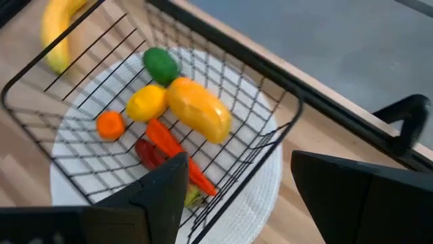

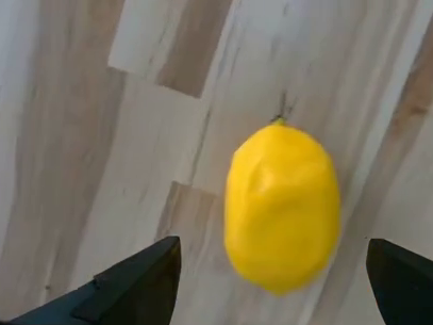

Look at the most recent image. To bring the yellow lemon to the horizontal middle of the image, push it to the left.
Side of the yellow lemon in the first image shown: left.
